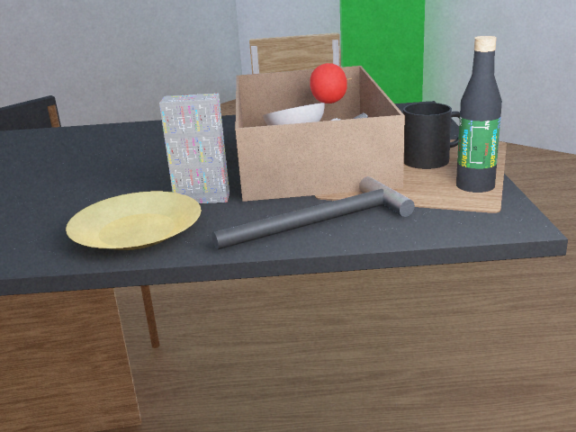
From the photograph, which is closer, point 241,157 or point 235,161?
point 241,157

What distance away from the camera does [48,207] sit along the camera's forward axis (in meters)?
1.047

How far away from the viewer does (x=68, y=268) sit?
0.850 metres

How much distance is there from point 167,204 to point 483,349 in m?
1.478

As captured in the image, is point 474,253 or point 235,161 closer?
point 474,253

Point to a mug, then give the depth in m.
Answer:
(427, 135), 1.067 m

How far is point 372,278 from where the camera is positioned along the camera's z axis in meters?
2.575

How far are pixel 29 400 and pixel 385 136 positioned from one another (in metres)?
1.365

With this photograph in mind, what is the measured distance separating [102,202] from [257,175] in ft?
0.811

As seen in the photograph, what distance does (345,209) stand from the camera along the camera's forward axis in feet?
3.039

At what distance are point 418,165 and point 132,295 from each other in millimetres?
1753

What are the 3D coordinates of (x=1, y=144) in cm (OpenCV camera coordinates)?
(-62.7, -15.7, 138.7)

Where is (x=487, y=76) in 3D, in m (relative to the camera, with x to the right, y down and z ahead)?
(0.291, -0.204, 0.926)

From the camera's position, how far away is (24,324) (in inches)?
66.77

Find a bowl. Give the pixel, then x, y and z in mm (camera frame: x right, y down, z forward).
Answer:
(295, 115), at (14, -186, 1173)

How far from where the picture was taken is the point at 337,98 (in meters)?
1.200

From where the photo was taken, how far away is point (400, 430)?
1809 millimetres

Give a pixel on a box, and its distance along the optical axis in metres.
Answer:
[195, 147], 0.981 metres

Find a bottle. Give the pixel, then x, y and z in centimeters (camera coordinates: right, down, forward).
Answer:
(480, 122), at (28.5, -13.8, 94.2)

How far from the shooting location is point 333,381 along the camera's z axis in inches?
79.51

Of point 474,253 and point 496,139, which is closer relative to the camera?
point 474,253
